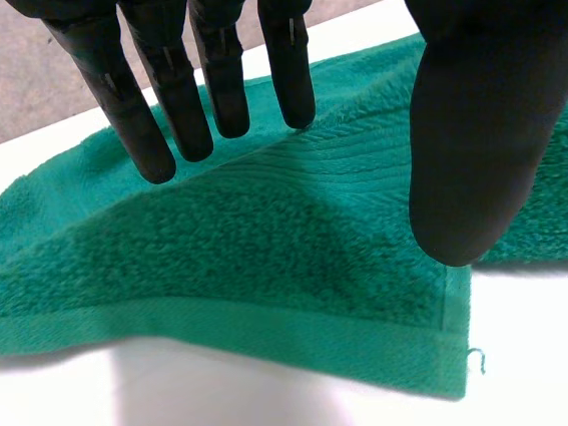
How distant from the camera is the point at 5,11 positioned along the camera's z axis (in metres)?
0.488

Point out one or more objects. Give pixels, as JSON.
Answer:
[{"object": "towel", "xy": [266, 258]}]

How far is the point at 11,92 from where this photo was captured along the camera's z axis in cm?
52.9

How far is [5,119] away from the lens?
0.538 meters

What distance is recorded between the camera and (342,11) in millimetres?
728

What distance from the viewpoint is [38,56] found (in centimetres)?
52.3

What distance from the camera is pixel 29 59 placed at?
0.520 m
